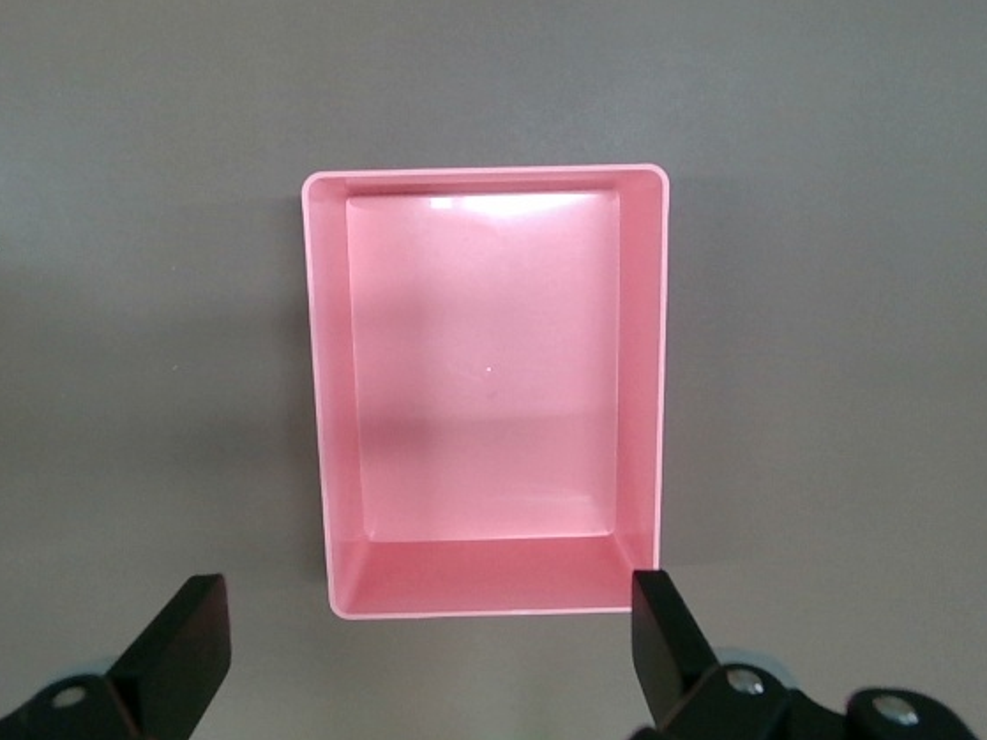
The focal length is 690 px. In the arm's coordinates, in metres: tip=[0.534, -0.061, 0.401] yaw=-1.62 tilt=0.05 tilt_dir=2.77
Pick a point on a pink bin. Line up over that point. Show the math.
Pink bin: at (489, 301)
Where the gripper would land: (465, 327)
Error right in the picture ~ 0.020 m
Error up in the picture ~ 0.021 m
Picture right, in the arm's axes = (cos(yaw), sin(yaw)) = (cos(-1.62), sin(-1.62)) = (-0.049, -0.999)
Picture up, in the arm's axes = (-sin(yaw), cos(yaw)) = (0.999, -0.049)
Move = error right * picture right + error up * picture up = 0.020 * (-0.049, -0.999) + 0.021 * (0.999, -0.049) = (0.020, -0.021) m
New position = tip + move = (0.534, -0.061) + (0.020, -0.021) = (0.554, -0.082) m
Length of the move = sqrt(0.020**2 + (-0.021)**2) = 0.029 m
Lined up to begin with (within 0.02 m)? 0.029 >= 0.02, so no
